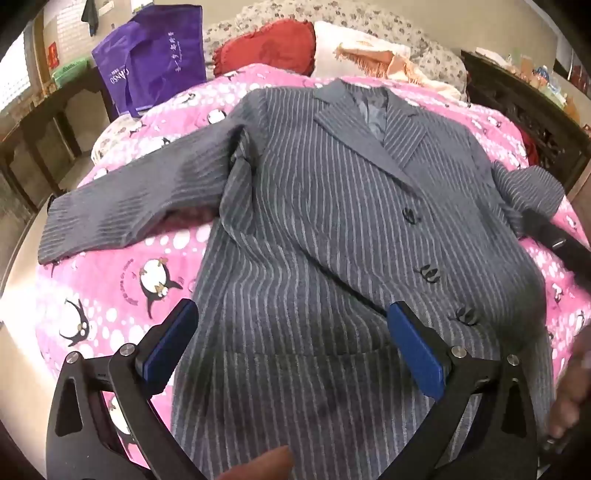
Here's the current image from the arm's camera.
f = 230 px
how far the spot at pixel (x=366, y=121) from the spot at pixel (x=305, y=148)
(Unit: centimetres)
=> I'd say 11.8 centimeters.
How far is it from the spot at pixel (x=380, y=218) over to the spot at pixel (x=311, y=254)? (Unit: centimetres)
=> approx 9.1 centimeters
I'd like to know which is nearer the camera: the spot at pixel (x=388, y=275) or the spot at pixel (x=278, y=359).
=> The spot at pixel (x=278, y=359).
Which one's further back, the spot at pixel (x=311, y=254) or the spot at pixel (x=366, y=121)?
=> Probably the spot at pixel (x=366, y=121).
